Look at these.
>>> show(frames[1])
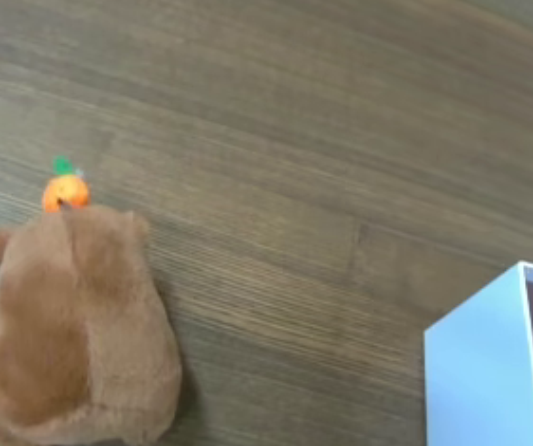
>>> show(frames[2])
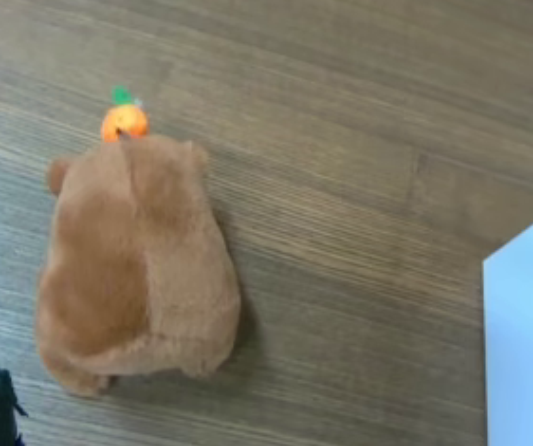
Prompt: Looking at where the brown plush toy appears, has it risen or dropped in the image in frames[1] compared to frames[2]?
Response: dropped

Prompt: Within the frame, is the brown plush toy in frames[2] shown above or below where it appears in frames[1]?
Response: above

